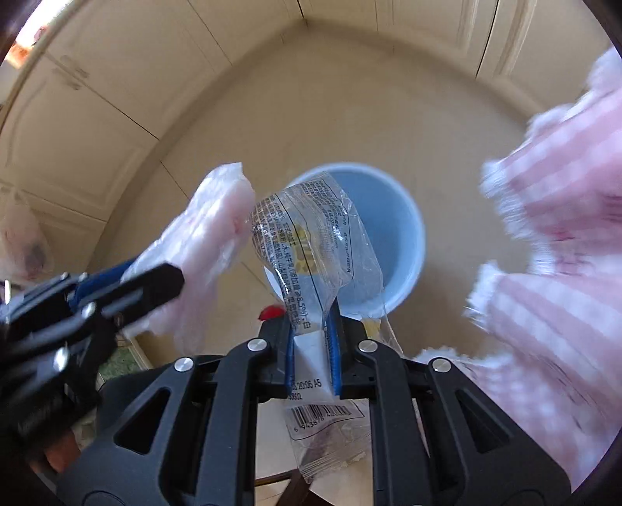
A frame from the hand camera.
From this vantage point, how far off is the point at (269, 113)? 75.1 centimeters from the camera.
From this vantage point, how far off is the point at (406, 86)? Somewhere near 65.6 centimeters.
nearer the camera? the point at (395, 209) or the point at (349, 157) The point at (395, 209) is closer to the camera.
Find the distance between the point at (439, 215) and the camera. It's roughly 56.4 centimeters from the lens.
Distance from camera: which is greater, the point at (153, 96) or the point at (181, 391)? The point at (153, 96) is the more distant one.
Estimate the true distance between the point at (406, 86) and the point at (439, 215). About 47.5 centimeters, straight-line.
